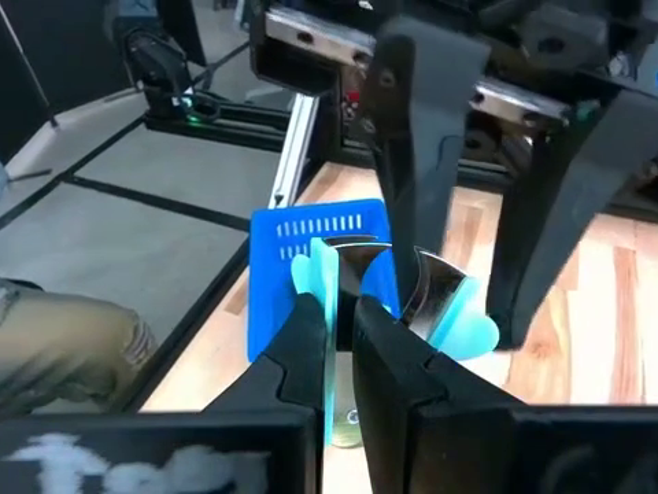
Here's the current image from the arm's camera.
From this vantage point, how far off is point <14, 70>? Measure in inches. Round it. The depth is 83in.
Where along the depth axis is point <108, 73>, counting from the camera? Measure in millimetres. The depth is 2589mm.
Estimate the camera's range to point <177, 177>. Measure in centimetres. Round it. Around 197cm.
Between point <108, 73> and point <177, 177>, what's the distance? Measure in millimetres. It comes to 1148mm.
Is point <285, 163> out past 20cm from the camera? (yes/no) yes
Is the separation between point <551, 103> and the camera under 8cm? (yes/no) no
